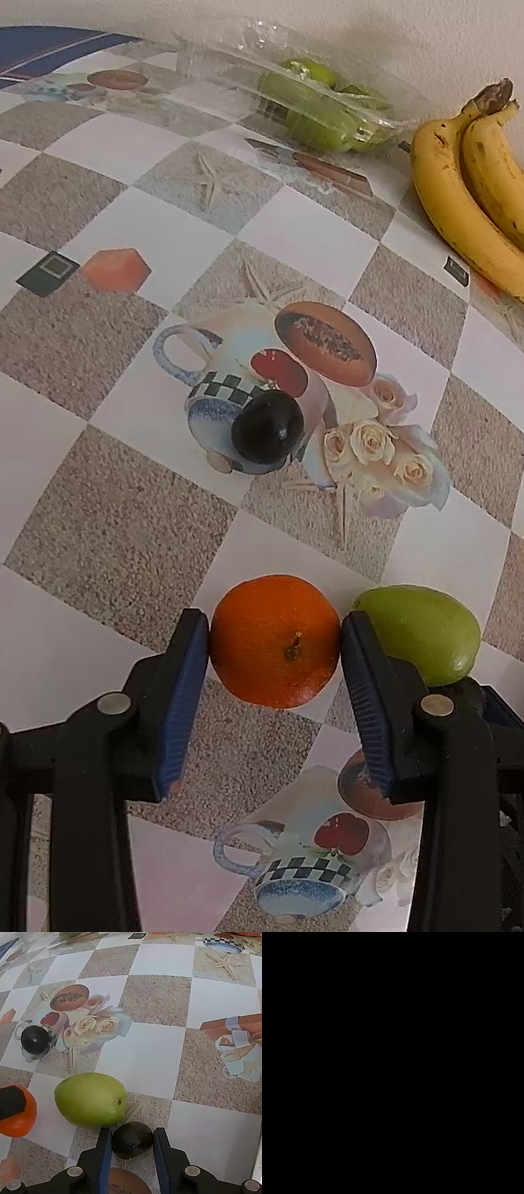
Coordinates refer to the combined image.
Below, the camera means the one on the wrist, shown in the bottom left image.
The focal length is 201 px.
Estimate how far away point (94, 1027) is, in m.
0.178
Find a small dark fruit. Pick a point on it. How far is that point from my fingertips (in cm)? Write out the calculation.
Where the fingertips would meet: at (131, 1137), depth ≈ 12.9 cm
Small dark fruit: at (132, 1144), depth ≈ 11.4 cm
Forward = object depth - fingertip depth = 11.4 - 12.9 = -1.5 cm
Right of the fingertips ≈ 0.0 cm
Down from the fingertips ≈ 0.0 cm
Total distance = √(forward² + right² + down²) = √((-1.5)² + 0.0² + 0.0²) = 1.5 cm
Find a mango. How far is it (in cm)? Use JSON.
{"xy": [90, 1099], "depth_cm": 11.6}
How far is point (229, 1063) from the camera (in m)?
0.135
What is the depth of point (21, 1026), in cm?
21.3
